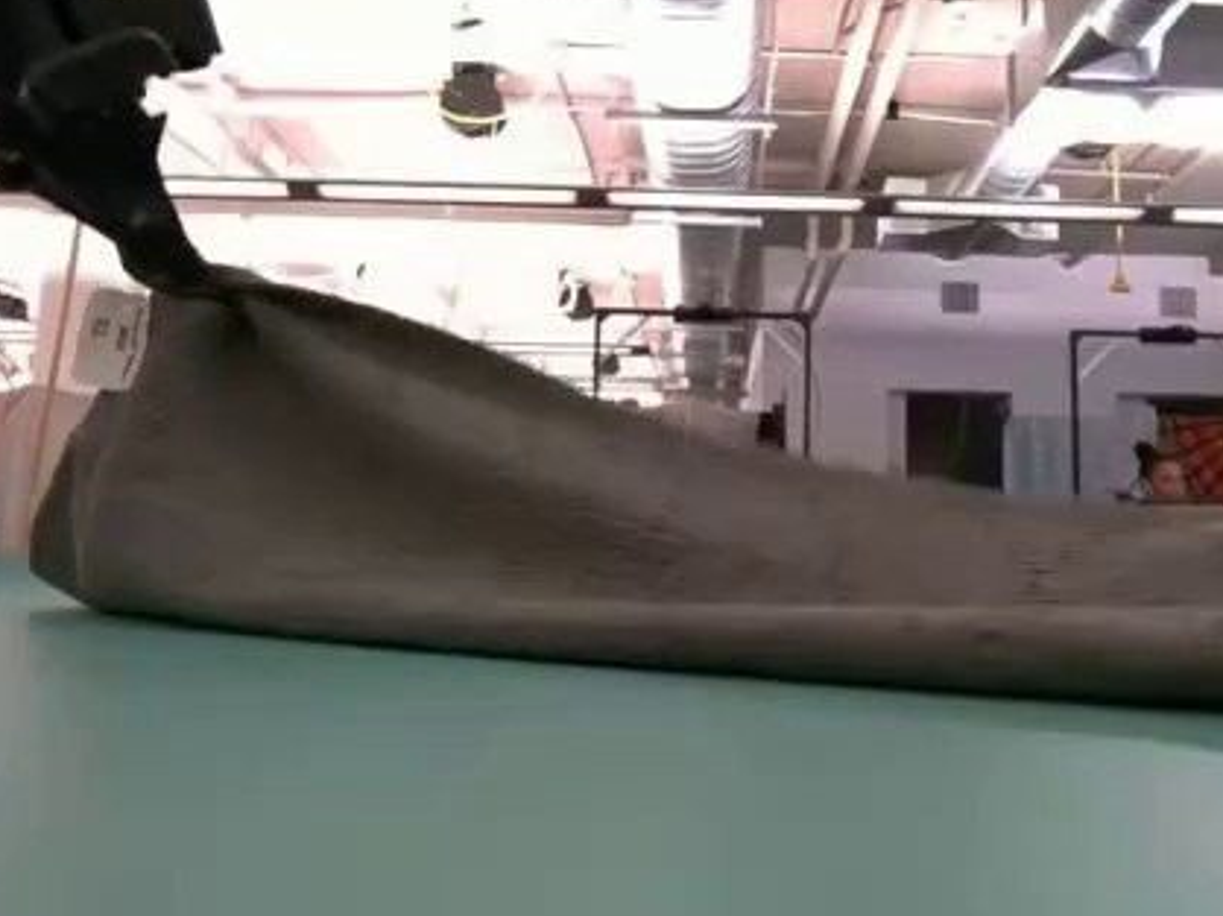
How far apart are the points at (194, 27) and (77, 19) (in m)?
0.049
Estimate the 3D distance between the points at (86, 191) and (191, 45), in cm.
9.2
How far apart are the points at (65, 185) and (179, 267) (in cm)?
5.9
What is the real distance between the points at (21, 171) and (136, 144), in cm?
11.4
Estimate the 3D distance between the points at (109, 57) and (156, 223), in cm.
10.1
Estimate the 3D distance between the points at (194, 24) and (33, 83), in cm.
11.5
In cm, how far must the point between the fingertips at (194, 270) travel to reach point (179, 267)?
0.9
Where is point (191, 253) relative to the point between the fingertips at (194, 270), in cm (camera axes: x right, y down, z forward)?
0.2, -0.7, -0.7
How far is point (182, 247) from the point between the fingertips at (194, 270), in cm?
1.4
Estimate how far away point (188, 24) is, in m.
0.456
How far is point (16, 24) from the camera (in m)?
0.410
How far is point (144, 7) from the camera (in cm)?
44.3
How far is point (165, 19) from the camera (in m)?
0.449
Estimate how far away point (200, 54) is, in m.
0.486
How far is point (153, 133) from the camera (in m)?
0.448
